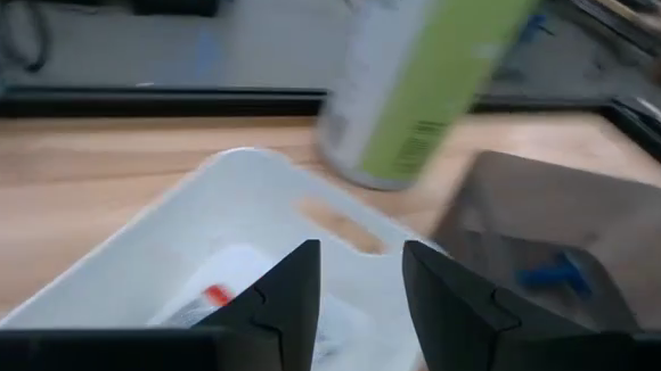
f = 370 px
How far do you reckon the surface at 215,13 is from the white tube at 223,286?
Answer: About 235.3 centimeters.
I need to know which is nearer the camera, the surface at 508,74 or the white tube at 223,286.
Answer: the white tube at 223,286
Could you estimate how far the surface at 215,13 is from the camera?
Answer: Around 221.3 centimeters.
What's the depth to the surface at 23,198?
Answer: 23.2 centimeters from the camera.
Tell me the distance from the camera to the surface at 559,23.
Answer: 393.1 centimeters or so.
